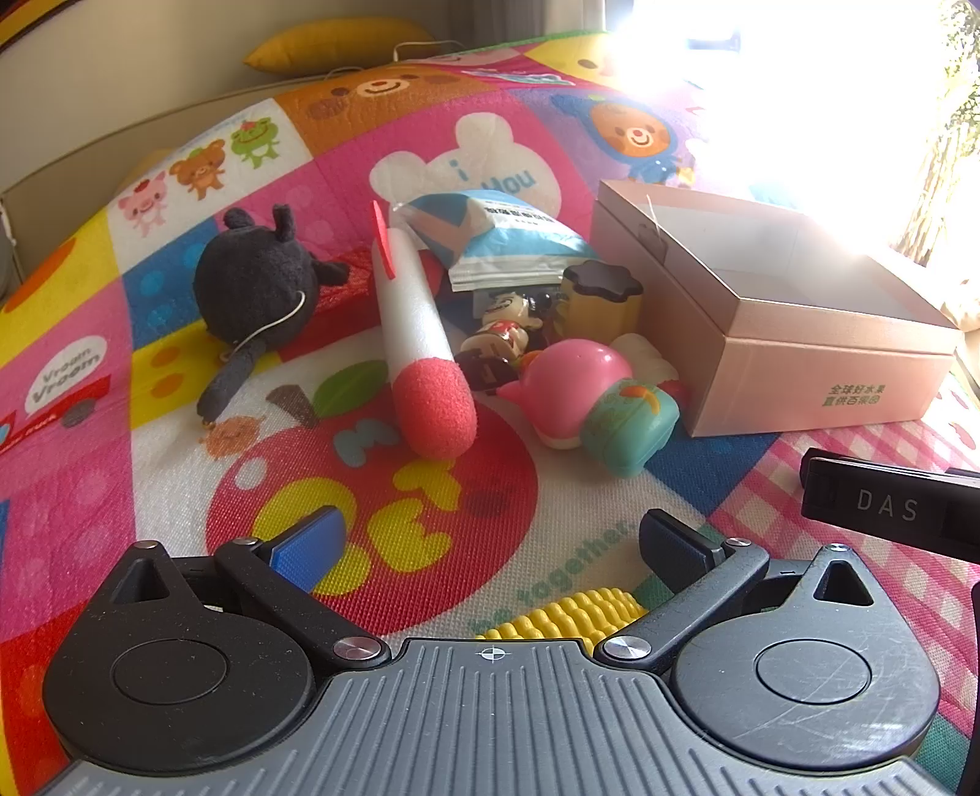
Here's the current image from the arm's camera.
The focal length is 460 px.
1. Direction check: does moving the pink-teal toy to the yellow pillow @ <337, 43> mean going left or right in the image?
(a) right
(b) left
(b) left
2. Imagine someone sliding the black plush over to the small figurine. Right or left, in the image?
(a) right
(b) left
(a) right
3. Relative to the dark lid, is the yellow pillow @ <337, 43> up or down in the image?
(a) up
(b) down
(a) up
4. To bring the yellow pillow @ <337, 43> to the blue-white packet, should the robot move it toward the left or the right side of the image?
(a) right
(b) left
(a) right
